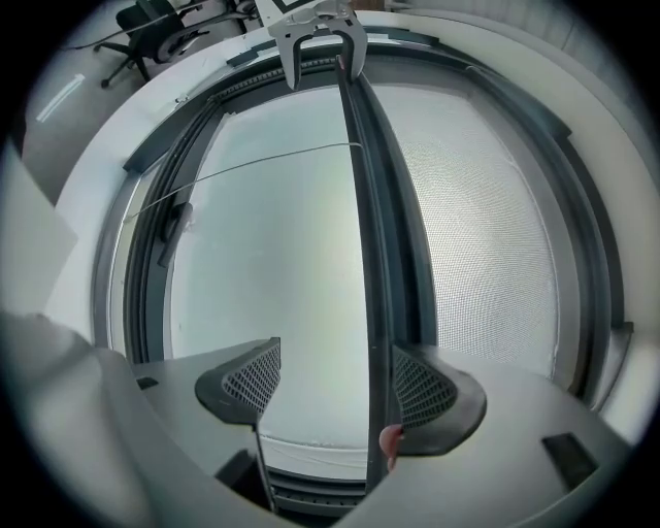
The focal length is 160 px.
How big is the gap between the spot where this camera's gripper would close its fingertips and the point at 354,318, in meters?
0.071

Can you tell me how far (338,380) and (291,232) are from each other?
19.1 cm

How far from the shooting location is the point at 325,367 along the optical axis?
160mm

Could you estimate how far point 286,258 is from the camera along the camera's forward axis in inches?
7.62

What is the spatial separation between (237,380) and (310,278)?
13.3 cm

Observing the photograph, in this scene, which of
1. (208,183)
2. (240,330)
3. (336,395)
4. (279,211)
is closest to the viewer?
(336,395)

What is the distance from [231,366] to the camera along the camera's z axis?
6.1 cm

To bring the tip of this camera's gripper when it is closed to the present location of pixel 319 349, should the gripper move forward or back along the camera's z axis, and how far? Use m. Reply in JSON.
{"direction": "forward", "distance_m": 0.060}

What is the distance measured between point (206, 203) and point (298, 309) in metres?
0.262

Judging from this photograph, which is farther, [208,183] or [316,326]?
[208,183]

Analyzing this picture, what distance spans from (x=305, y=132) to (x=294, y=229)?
0.698 feet

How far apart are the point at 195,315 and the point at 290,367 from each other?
0.173 meters

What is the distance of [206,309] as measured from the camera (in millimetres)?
190

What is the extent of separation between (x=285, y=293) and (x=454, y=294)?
0.681ft

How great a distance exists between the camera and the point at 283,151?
0.238 metres

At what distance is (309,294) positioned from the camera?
18.1 cm

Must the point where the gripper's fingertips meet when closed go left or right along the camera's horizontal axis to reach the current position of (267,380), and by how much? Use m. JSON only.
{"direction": "left", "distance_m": 0.038}

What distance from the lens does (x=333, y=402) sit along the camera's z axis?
0.152 meters

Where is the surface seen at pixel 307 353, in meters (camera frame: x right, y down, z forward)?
(-0.030, 0.103, 0.167)

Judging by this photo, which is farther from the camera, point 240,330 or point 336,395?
point 240,330

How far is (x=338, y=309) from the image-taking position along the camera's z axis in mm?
174

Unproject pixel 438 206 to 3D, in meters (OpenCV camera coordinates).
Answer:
(0.147, -0.082, 0.186)

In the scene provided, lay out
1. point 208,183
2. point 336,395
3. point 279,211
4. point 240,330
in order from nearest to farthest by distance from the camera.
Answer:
1. point 336,395
2. point 240,330
3. point 279,211
4. point 208,183

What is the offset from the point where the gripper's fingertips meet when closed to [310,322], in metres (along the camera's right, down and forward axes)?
(-0.019, 0.014, 0.068)

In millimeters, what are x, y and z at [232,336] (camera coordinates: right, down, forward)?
(-136, 97, 179)

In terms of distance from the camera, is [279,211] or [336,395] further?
[279,211]

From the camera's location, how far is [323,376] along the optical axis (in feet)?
0.519
